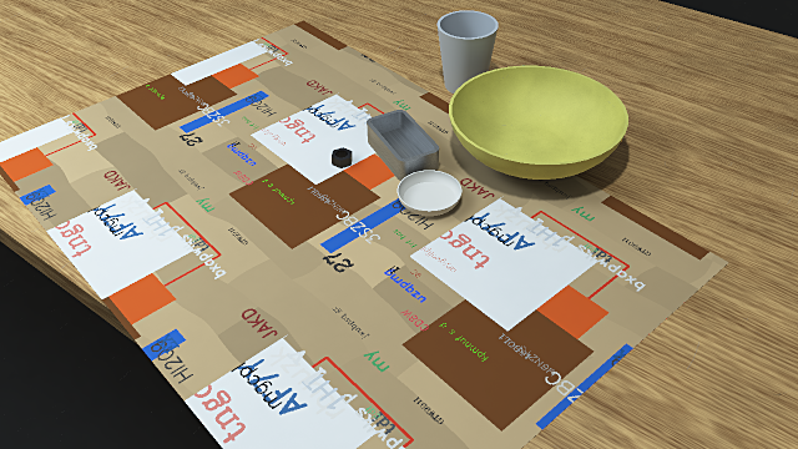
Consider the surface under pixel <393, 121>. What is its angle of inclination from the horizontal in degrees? 89 degrees.
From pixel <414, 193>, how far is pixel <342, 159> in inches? 3 in.
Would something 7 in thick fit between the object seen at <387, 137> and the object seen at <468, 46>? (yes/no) No.
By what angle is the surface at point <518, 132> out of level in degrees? 1 degree.
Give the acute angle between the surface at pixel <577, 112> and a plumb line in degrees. 49 degrees.
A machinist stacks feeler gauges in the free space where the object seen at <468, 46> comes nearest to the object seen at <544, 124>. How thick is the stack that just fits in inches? 1 in.
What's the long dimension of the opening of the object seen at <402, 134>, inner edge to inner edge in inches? 3 in.
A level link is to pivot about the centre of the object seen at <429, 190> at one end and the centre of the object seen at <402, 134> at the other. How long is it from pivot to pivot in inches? 3 in.
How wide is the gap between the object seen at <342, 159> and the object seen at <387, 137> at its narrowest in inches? 1 in.
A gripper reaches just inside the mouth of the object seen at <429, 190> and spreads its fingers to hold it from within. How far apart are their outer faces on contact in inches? 2 in.
